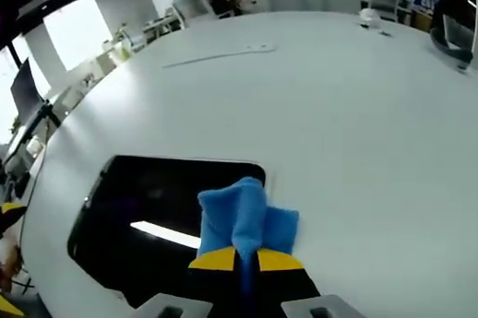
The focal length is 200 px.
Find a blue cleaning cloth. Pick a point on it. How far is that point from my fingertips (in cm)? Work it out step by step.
Where the fingertips would meet: pixel (254, 241), depth ≈ 12.8 cm
Blue cleaning cloth: pixel (238, 219), depth ≈ 12.0 cm
Forward = object depth - fingertip depth = 12.0 - 12.8 = -0.8 cm
Right of the fingertips ≈ -1.1 cm
Down from the fingertips ≈ -1.9 cm
Distance = √(forward² + right² + down²) = √((-0.8)² + (-1.1)² + (-1.9)²) = 2.3 cm
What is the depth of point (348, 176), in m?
0.15
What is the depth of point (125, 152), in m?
0.25
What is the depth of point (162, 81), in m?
0.39
